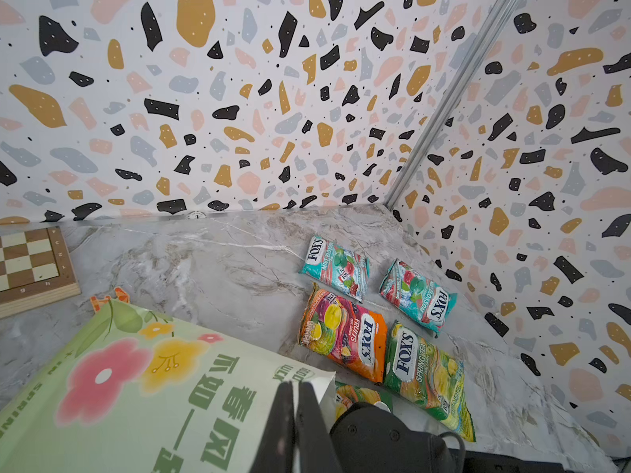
Can you tell how far the point at [8, 30] is from the camera? A rough figure will do. -> 12 in.
At what distance from the camera does the point at [554, 188] appear? A rough figure will do. -> 24 in.
Compute the depth of the point at [270, 63] in camera coordinates. A rough figure will do. -> 19 in.
What distance separates the point at [249, 32] from the point at [215, 281]? A rough figure will do. -> 16 in.
Report the depth value at the point at [466, 328]. A rough figure will do. -> 24 in.
